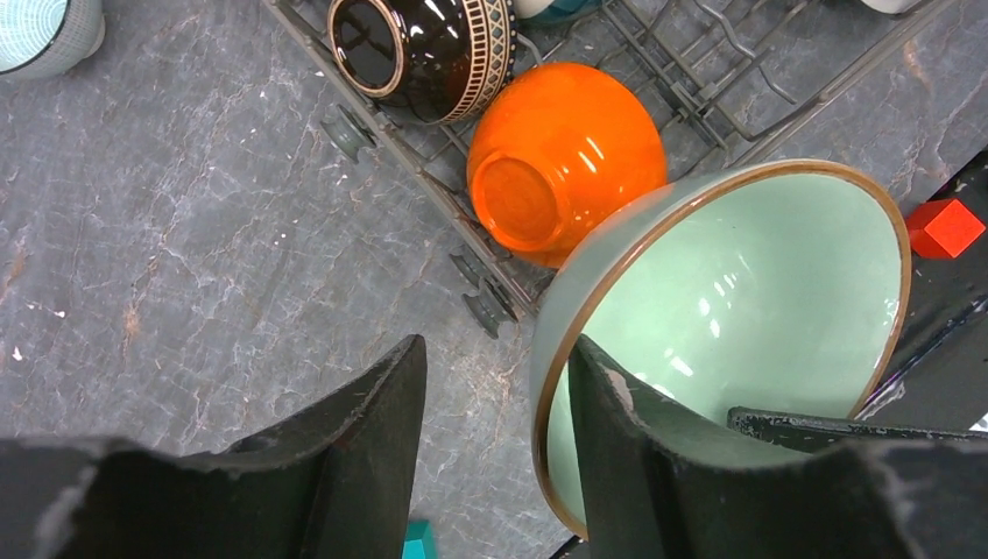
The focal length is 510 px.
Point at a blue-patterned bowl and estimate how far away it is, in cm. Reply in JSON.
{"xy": [53, 29], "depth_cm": 30.5}
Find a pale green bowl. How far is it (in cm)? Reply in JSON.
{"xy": [732, 285], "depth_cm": 16.5}
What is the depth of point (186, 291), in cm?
36.3
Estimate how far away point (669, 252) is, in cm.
15.3
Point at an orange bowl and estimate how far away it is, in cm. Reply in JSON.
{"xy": [567, 156], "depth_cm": 24.0}
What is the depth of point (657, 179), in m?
0.257
